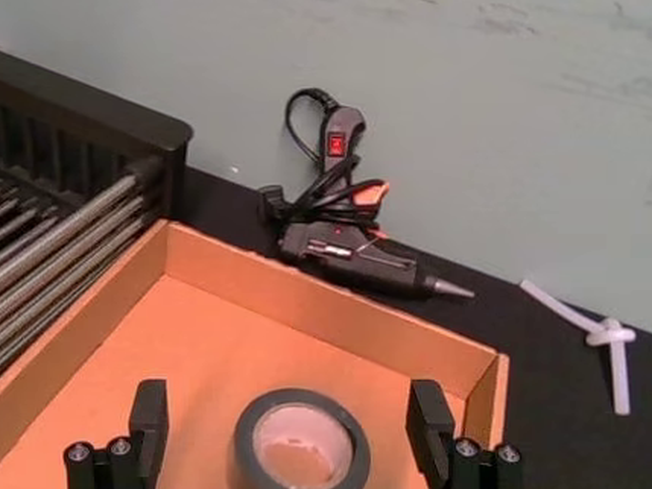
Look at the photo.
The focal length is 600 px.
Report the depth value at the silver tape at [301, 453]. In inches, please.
Approximately 11.3 in.
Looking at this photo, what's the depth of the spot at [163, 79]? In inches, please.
Approximately 16.8 in.
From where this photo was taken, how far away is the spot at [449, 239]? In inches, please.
Approximately 16.5 in.
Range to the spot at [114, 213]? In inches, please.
Approximately 11.7 in.
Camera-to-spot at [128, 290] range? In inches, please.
Approximately 12.5 in.
